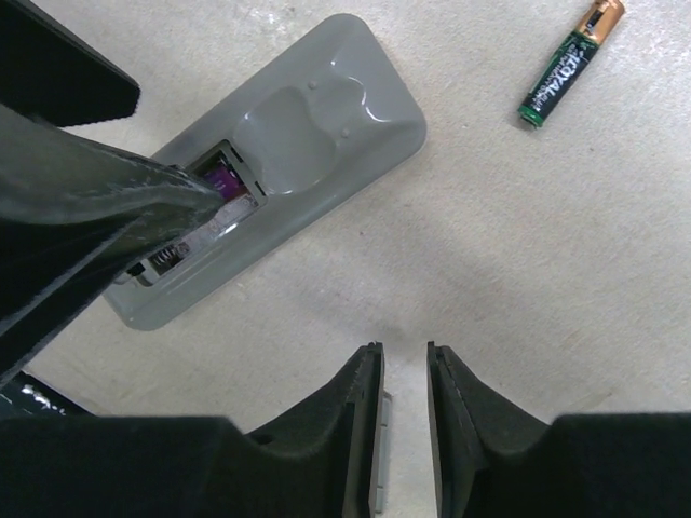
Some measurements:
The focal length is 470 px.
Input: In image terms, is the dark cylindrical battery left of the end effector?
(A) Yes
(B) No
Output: B
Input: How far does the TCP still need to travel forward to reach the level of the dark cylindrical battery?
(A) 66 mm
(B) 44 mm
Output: A
